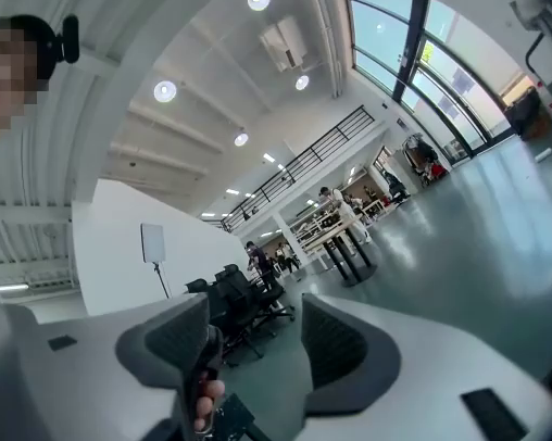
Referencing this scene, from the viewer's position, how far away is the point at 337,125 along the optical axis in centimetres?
590.7

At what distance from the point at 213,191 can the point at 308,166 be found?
15.754 ft

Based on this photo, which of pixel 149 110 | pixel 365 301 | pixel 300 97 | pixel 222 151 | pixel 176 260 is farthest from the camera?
pixel 222 151

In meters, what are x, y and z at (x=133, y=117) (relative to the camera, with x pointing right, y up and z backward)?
(-4.457, 3.316, -3.476)

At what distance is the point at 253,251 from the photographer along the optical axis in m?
4.392

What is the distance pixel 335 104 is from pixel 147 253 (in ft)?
26.093

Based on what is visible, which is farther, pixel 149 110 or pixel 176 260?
pixel 149 110

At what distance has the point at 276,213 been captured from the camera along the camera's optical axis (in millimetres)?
7014

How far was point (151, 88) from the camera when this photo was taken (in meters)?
3.110

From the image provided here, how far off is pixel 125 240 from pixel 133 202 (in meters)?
1.116

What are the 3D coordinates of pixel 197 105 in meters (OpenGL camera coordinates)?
(-2.667, 4.073, -4.593)

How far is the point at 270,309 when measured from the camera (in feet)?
8.306

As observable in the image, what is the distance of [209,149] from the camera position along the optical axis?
6702mm

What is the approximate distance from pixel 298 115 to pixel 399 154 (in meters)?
4.339

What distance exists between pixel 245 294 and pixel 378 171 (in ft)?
29.585

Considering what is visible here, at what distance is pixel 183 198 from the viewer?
8365mm

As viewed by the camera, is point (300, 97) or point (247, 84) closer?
point (247, 84)

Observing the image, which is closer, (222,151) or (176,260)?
(176,260)

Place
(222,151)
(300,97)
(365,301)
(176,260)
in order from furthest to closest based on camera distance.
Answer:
(222,151) → (300,97) → (176,260) → (365,301)

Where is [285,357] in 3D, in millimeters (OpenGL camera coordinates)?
(134, -1382, -1391)

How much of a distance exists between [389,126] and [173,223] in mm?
7657

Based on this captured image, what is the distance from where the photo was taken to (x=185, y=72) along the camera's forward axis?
329.1 cm

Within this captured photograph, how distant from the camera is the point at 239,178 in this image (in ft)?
24.719
